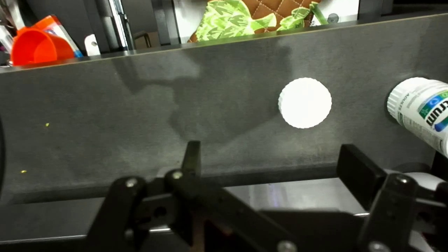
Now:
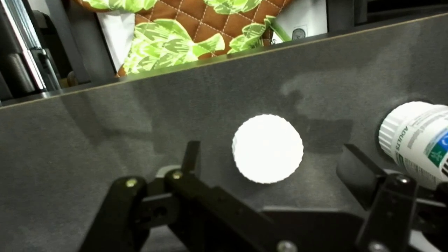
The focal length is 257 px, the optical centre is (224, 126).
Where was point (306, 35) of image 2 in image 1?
[339, 19]
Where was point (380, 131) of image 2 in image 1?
[389, 98]
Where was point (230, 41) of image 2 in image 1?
[281, 20]
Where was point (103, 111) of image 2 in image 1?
[192, 65]
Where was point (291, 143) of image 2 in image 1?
[321, 100]
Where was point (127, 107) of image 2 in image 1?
[209, 63]
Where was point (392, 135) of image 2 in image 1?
[397, 100]
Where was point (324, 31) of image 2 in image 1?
[355, 17]
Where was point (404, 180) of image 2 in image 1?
on the gripper
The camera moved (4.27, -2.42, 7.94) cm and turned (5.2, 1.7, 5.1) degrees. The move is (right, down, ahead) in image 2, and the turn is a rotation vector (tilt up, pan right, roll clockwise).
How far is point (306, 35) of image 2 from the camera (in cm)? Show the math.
In image 1: (339, 19)
Lens distortion: small
Corrected for the turn = (339, 19) rotated by (-5.2, -1.7, -5.1) degrees = (318, 38)
Disparity in x = 318 - 306 = 12 px
Pixels from centre = 318 - 224 = 94 px
Depth = (focal length * move right - pixels from centre * move ahead) / disparity = (257 * 4.27 - 94 * 7.94) / 12 = (1097.39 - 746.36) / 12 = 351.03 / 12 = 29.3 cm
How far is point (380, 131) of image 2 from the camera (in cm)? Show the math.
In image 1: (389, 98)
Lens distortion: small
Corrected for the turn = (389, 98) rotated by (-5.2, -1.7, -5.1) degrees = (375, 108)
Disparity in y = 108 - 131 = -23 px
Pixels from centre = 108 - 126 = -18 px
Depth = (focal length * move down - pixels from centre * move ahead) / disparity = (257 * (-2.42) - (-18) * 7.94) / (-23) = (-621.94 - (-142.92)) / (-23) = -479.02 / (-23) = 20.8 cm
